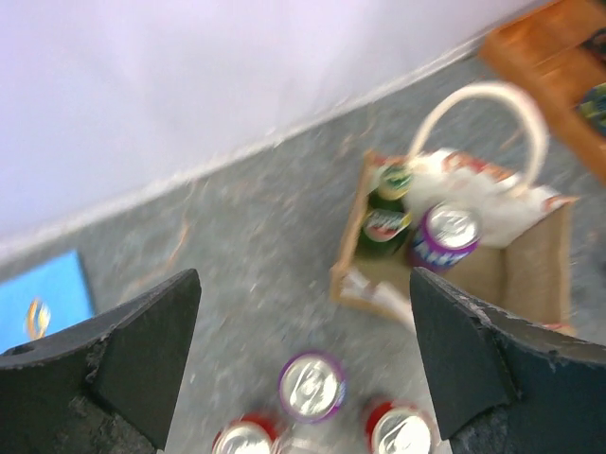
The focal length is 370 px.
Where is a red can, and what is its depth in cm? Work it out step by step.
Location: (399, 429)
Opposite edges: (365, 425), (430, 425)
Size in the image = 430 - 365 = 65 px
Real size ~ 5.8 cm
Distance from the camera = focal length * real size / size in the image = 370 * 5.8 / 65 = 33.0 cm
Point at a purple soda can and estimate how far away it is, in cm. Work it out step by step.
Location: (312, 378)
Opposite edges: (278, 386), (345, 386)
Size in the image = 345 - 278 = 67 px
Real size ~ 6.2 cm
Distance from the camera = focal length * real size / size in the image = 370 * 6.2 / 67 = 34.2 cm
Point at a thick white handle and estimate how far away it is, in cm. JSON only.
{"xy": [507, 94], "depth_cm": 28.7}
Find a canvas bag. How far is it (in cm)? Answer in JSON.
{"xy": [516, 270], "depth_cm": 41.2}
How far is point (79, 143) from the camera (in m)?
0.427
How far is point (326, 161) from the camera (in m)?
0.557
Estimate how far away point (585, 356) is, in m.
0.065
